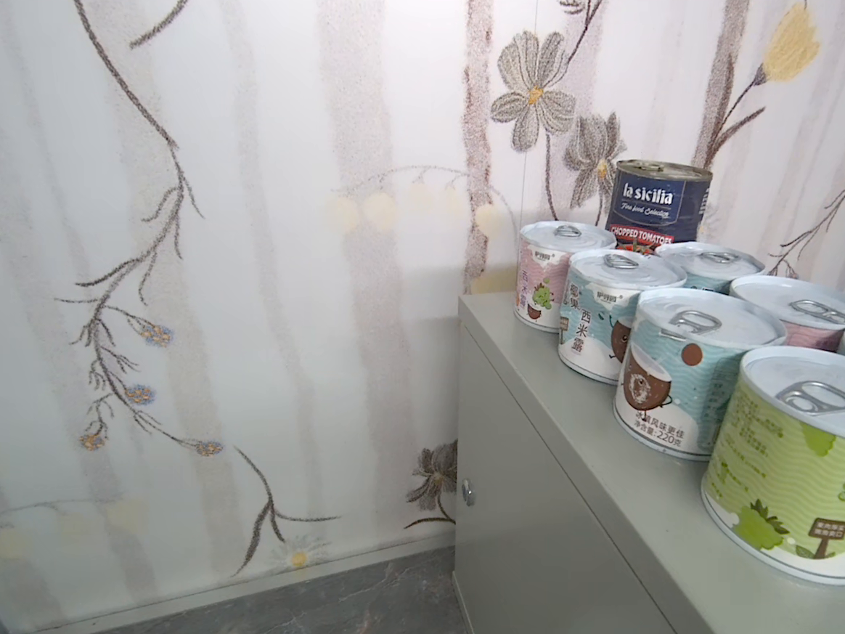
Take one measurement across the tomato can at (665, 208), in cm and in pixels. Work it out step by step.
Physical size ≈ 7.0 cm
Edge pixels: (610, 201), (702, 214)
Apparent size = √((702 − 610)² + (214 − 201)²) = 93 px
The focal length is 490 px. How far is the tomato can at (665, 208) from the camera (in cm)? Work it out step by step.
Depth = focal length × physical size ÷ apparent size = 490 × 7.0 ÷ 93 = 36.9 cm
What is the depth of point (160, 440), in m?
0.51
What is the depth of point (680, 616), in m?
0.19
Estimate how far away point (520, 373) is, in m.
0.32
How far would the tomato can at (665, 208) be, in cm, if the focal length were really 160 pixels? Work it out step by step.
Depth = focal length × physical size ÷ apparent size = 160 × 7.0 ÷ 93 = 12.0 cm
